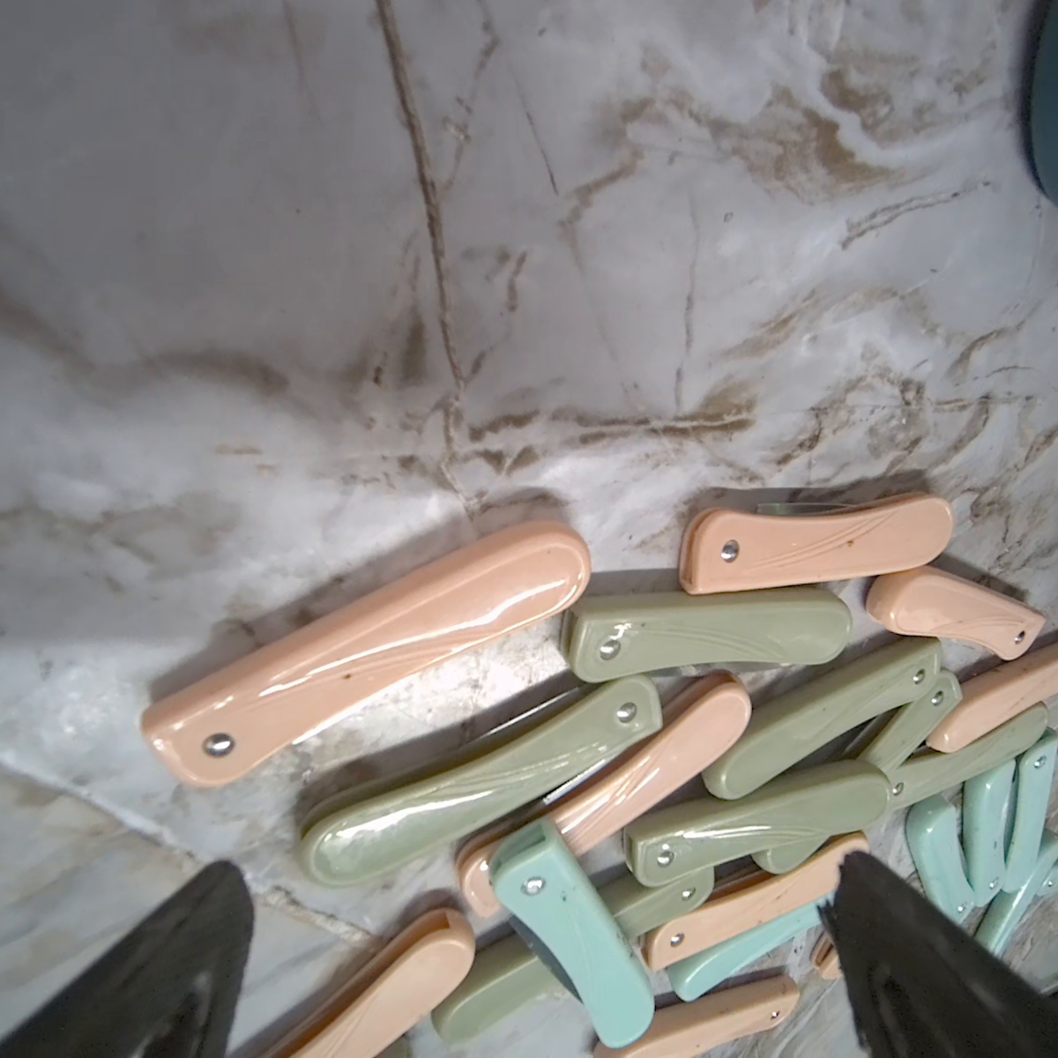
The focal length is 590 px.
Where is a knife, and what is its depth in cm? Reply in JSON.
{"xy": [518, 575], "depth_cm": 13.5}
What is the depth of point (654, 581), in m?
0.164
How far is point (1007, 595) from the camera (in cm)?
23.4
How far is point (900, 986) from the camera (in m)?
0.076
